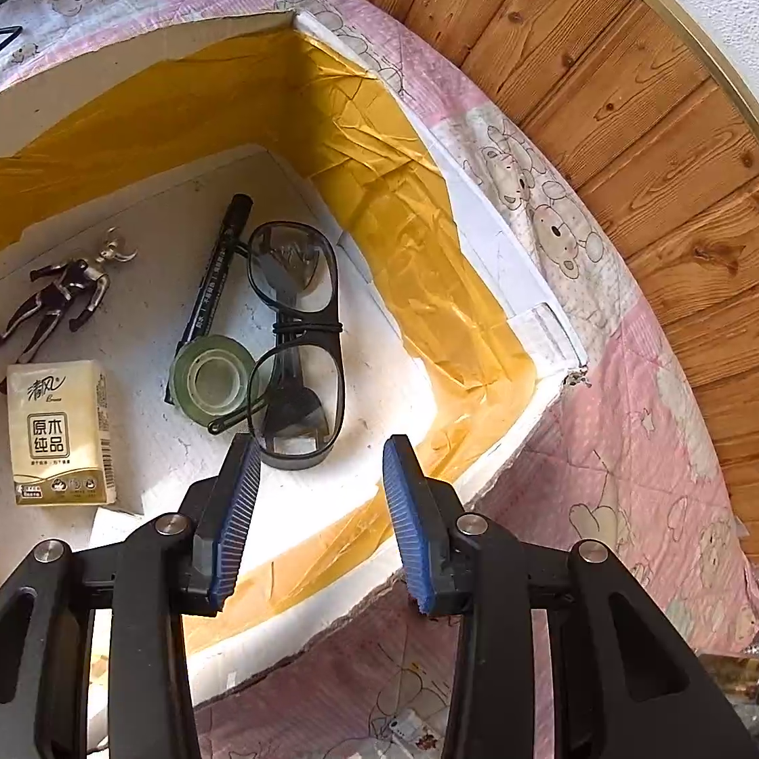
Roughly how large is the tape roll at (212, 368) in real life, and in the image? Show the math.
Physical size ≈ 4.1 cm
Edges: (190, 342), (232, 410)
Size in the image = √((232 − 190)² + (410 − 342)²) = 80 px
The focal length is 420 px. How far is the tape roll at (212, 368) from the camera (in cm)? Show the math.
Depth = focal length × physical size / size in the image = 420 × 4.1 / 80 = 21.5 cm
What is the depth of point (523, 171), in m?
0.340
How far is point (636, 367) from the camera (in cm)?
31.3
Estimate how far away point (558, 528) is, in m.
0.247
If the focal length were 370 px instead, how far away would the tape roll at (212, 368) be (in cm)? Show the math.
Depth = focal length × physical size / size in the image = 370 × 4.1 / 80 = 19.0 cm
